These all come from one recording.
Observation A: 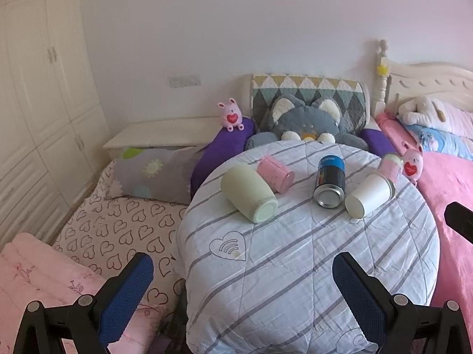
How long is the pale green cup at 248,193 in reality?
0.124 m
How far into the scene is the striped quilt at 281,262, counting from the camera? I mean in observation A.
0.337 m
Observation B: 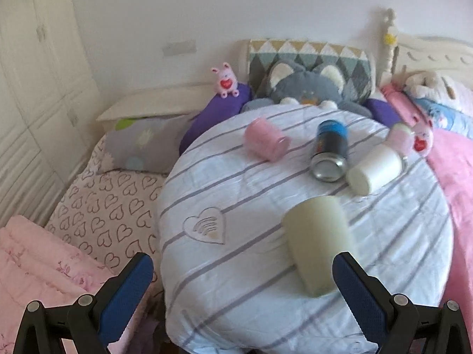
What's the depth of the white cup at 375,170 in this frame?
0.295 m
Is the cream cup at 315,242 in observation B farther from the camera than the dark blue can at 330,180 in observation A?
nope
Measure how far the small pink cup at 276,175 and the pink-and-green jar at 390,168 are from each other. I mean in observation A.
0.267 m
